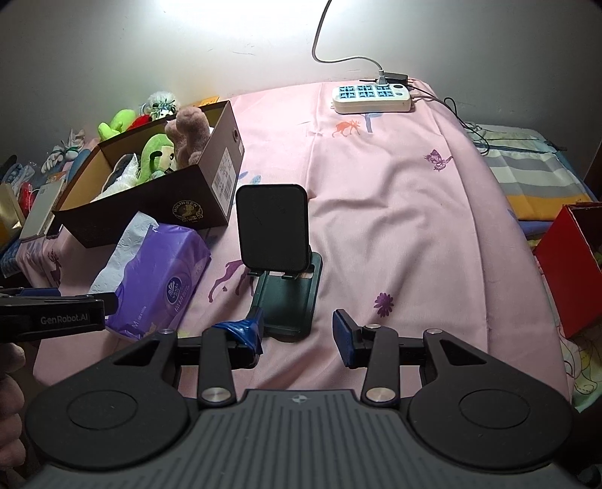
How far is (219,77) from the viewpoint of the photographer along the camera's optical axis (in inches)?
25.88

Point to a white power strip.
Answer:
[371, 98]

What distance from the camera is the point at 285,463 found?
38mm

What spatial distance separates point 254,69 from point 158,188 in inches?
20.34

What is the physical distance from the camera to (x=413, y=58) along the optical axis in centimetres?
58.9

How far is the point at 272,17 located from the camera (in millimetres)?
524

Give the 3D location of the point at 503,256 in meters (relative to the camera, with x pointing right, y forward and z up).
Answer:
(0.260, 0.291, -0.015)

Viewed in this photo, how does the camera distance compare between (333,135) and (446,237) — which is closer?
(446,237)

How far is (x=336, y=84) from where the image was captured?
2.117ft

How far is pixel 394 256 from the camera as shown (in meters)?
0.317

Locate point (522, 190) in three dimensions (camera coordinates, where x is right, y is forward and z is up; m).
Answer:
(0.486, 0.466, 0.119)

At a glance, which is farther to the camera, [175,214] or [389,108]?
[389,108]

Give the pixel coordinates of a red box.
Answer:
(568, 263)

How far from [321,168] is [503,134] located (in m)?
0.648

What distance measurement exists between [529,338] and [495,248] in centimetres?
12.6

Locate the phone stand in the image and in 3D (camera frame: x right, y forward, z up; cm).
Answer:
(278,263), at (-2.0, 26.8, -1.8)

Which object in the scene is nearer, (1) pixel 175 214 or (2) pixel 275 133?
(1) pixel 175 214

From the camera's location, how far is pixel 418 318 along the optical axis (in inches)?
10.60

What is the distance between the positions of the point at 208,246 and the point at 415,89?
0.588 meters

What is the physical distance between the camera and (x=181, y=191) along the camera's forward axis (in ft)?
1.099
